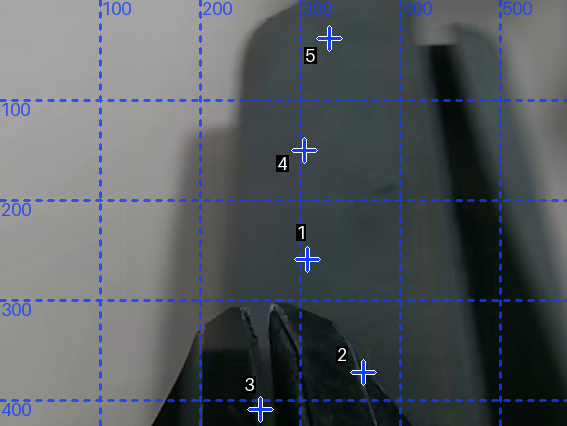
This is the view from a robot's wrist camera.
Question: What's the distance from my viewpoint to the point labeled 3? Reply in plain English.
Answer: The distance from the camera to the point labeled 3 is 6.8 cm.

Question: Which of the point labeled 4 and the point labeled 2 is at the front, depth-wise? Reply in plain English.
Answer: The nearer to the camera, of the point labeled 4 and the point labeled 2, is the point labeled 2.

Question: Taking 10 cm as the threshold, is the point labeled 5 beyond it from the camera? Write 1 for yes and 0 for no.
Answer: 1

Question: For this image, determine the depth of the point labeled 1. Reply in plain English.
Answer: The point labeled 1 appears at a camera distance of 11.7 cm.

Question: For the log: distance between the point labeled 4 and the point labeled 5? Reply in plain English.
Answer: Measured point to point, the point labeled 4 and the point labeled 5 are 3.1 cm apart.

